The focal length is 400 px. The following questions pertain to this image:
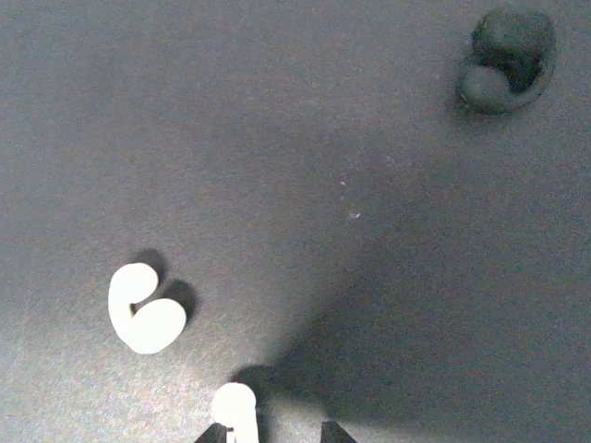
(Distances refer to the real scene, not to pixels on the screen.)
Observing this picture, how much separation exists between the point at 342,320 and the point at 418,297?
2.3 cm

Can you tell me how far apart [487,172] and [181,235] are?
0.092 metres

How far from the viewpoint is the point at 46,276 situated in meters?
0.133

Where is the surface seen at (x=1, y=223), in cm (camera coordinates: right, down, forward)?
(-10.7, 0.1, 13.6)

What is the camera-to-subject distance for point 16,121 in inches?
5.35

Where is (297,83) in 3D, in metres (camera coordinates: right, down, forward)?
(0.001, -0.042, 0.122)

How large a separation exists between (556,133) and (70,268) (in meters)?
0.154

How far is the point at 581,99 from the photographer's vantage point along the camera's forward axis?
111 mm

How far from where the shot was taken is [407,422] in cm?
11.6

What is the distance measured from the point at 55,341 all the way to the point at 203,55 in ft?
0.360

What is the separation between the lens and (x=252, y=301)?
0.403ft

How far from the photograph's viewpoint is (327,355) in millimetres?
119

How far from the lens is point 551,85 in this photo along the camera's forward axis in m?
0.112

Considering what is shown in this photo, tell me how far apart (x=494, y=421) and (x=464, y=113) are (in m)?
0.085

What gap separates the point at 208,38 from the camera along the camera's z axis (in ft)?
0.414

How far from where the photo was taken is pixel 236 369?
12.3 cm

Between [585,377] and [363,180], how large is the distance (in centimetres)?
7.8

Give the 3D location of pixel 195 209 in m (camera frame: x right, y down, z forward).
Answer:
(-0.032, -0.004, 0.126)
